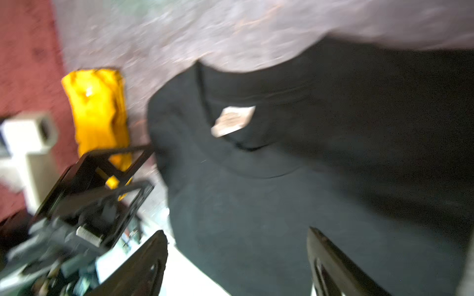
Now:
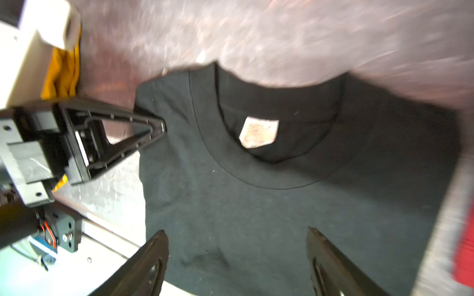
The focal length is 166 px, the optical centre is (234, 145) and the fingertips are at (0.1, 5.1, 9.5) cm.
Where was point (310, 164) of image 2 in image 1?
[291, 148]
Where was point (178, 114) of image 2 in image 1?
[174, 114]
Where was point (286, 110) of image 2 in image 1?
[263, 92]
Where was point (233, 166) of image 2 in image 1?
[218, 155]
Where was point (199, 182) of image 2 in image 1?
[194, 172]
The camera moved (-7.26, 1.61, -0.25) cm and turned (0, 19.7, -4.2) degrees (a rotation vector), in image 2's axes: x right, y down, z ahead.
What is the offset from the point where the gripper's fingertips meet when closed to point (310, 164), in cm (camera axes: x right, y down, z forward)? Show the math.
Match in image 1: (291, 148)
Lens distortion: small
Without the rotation = (291, 148) rotated by (0, -19.7, 4.2) degrees = (232, 150)
Shift in x = 232 - 310 = -78 px
Pixels from centre = 232 - 234 = -2 px
Depth = (focal length * move right - pixels from centre * move ahead) / shift = (166 * (-7.26) - (-2) * (-0.25)) / (-78) = (-1205.16 - 0.5) / (-78) = -1205.66 / (-78) = 15.5 cm
Right of the camera = (x - centre x) * depth / focal length = (310 - 234) * 15.5 / 166 = 7.1 cm
Down from the camera = (y - centre y) * depth / focal length = (164 - 145) * 15.5 / 166 = 1.8 cm
Offset = (right, down, depth) - fingertips = (7.1, 1.8, 15.5) - (0.1, 5.1, 9.5) = (7.0, -3.3, 6.0) cm
Would closing now pinch that exact spot? no
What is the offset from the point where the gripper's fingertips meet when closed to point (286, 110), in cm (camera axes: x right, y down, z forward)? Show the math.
Match in image 1: (263, 92)
Lens distortion: small
Without the rotation = (263, 92) rotated by (0, -19.7, 4.2) degrees = (209, 92)
Shift in x = 209 - 286 = -77 px
Pixels from centre = 209 - 234 = -25 px
Depth = (focal length * move right - pixels from centre * move ahead) / shift = (166 * (-7.26) - (-25) * (-0.25)) / (-77) = (-1205.16 - 6.25) / (-77) = -1211.41 / (-77) = 15.7 cm
Right of the camera: about 5.0 cm
Down from the camera: about -3.1 cm
Offset = (right, down, depth) - fingertips = (5.0, -3.1, 15.7) - (0.1, 5.1, 9.5) = (4.9, -8.2, 6.2) cm
Would closing now pinch that exact spot? no
